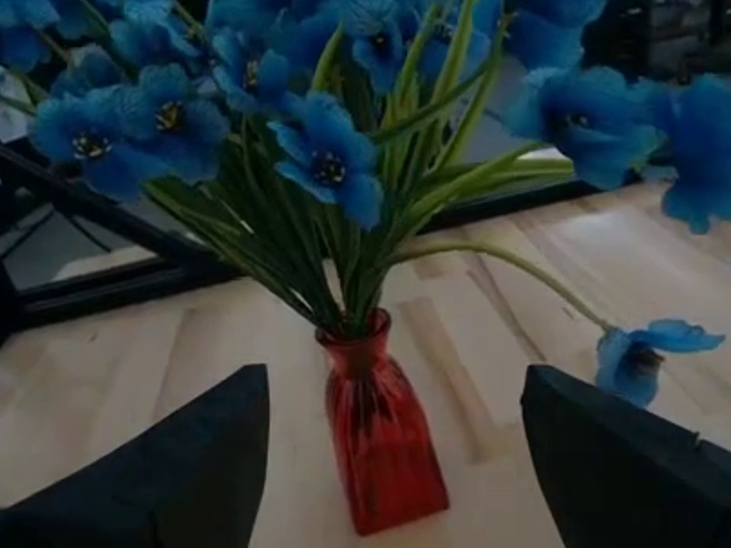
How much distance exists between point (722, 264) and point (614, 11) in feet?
14.604

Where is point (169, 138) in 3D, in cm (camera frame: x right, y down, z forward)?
(-5.5, -3.8, 16.3)

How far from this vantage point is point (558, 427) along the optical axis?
0.093 meters

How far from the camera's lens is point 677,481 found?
2.60 inches

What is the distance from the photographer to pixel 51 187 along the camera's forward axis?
55.1cm

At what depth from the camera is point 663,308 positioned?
1.400 feet

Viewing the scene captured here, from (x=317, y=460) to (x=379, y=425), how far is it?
3.63 inches

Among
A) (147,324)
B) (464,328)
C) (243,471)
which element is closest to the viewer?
(243,471)

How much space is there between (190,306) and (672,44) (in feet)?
15.826

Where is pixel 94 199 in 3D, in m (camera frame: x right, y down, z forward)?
(-0.264, -0.072, 0.567)

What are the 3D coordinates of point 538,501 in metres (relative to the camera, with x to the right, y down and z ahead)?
(0.088, 0.116, 0.299)

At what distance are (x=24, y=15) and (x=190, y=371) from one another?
347 millimetres

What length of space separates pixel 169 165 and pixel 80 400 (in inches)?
14.62

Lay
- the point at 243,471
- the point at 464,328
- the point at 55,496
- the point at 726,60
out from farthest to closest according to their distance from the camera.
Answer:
the point at 726,60 > the point at 464,328 > the point at 243,471 > the point at 55,496

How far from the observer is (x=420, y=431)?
29.2cm

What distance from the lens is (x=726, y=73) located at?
3.761 meters

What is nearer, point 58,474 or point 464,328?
point 58,474

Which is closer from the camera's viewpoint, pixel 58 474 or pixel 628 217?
pixel 58 474

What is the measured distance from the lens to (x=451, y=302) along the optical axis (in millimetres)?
490

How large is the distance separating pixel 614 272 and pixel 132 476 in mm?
477

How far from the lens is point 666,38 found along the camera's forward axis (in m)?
4.445

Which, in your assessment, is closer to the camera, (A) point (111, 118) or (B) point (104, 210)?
(A) point (111, 118)

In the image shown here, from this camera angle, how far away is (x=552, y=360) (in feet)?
1.308
